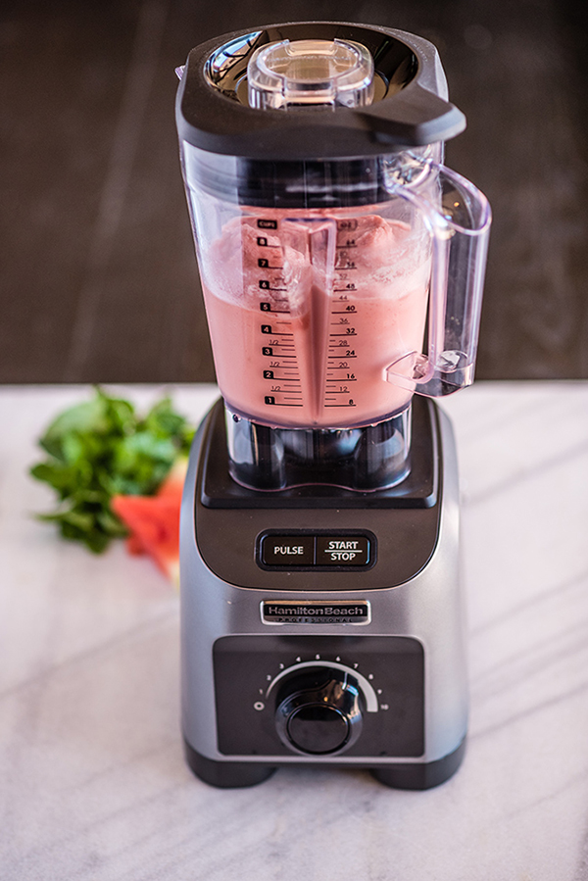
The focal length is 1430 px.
distance camera the blender lid @ [314, 92]
(in cm) A rough figure will do.

74 cm

So how long's the blender @ [323, 404]? (in cm) A rough figure will do.

42 cm

what depth is the speed dial @ [318, 709] at
(in cm) A rough figure will do.

83 cm

